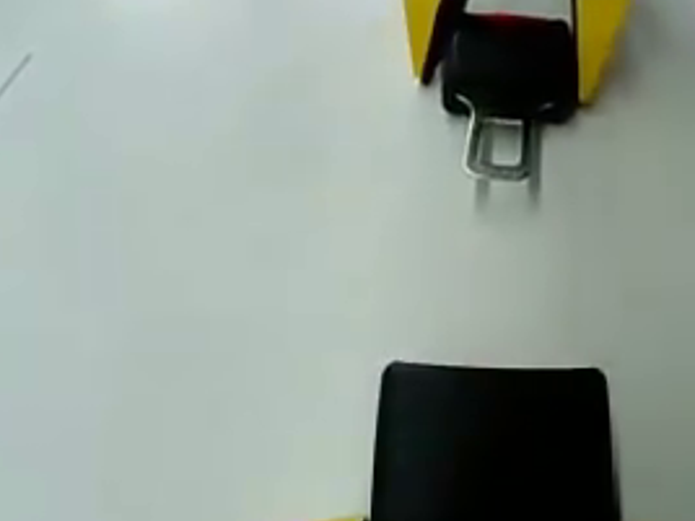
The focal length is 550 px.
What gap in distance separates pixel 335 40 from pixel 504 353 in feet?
0.602

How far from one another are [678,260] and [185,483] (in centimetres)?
16.8

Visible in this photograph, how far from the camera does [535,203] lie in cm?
17.8

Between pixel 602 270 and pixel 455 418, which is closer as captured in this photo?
pixel 455 418

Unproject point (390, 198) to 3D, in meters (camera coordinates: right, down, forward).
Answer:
(0.015, -0.022, 0.191)

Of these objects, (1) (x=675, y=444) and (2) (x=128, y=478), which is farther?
(2) (x=128, y=478)

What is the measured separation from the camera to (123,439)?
158mm

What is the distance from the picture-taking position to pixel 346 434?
0.146m

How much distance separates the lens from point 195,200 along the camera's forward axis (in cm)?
21.1

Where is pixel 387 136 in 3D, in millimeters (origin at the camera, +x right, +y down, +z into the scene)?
(15, -48, 210)

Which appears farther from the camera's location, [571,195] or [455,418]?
[571,195]

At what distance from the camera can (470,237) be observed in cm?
17.5

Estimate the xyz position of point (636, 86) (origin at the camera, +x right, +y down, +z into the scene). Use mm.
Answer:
(122, -78, 205)

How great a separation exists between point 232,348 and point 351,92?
0.123 metres

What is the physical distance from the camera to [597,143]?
7.45 inches

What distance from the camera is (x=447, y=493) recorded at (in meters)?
0.099

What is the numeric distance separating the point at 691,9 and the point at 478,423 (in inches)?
10.82

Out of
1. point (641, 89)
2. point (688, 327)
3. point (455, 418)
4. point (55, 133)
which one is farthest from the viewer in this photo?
point (55, 133)

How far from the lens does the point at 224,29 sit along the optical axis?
290 mm

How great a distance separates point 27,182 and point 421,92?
203 millimetres

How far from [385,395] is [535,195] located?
100 mm

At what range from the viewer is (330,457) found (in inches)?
5.62

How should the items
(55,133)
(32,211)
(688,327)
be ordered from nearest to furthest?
1. (688,327)
2. (32,211)
3. (55,133)
